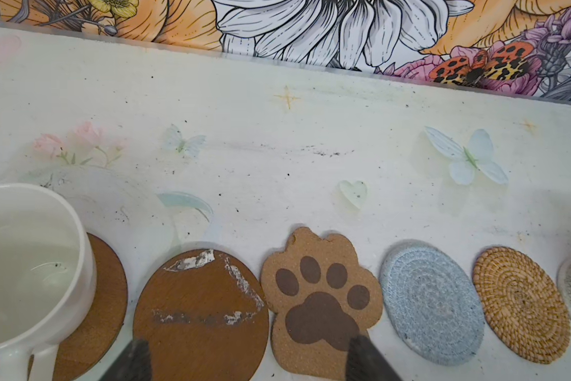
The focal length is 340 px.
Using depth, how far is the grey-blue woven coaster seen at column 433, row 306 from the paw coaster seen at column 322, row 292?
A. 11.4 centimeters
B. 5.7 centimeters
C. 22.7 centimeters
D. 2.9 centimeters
A

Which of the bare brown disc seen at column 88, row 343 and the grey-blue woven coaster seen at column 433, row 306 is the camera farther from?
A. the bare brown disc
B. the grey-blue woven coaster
B

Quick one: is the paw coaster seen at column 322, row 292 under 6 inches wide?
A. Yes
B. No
A

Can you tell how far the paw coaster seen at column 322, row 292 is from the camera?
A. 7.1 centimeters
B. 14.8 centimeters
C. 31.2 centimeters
C

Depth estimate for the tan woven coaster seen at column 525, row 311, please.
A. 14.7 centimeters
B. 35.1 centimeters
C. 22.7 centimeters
B

